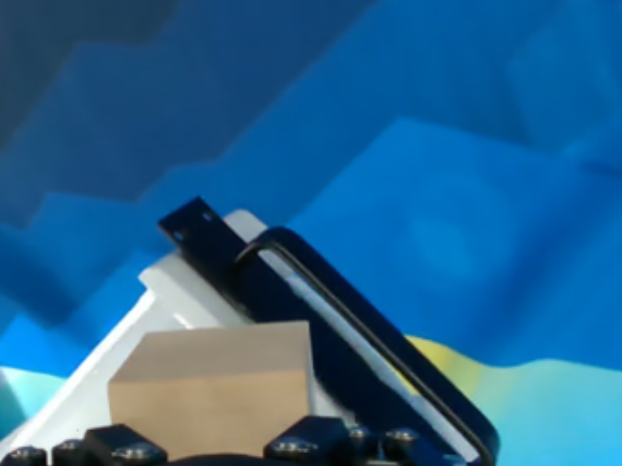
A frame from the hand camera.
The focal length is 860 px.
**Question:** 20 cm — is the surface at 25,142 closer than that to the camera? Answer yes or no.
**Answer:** No

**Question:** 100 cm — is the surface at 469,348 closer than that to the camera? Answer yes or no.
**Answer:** Yes

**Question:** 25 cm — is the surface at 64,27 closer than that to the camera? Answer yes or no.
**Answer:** No

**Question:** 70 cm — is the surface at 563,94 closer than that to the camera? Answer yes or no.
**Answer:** Yes

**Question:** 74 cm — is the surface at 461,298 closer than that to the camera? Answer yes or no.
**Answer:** Yes

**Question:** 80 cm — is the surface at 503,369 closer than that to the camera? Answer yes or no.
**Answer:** Yes

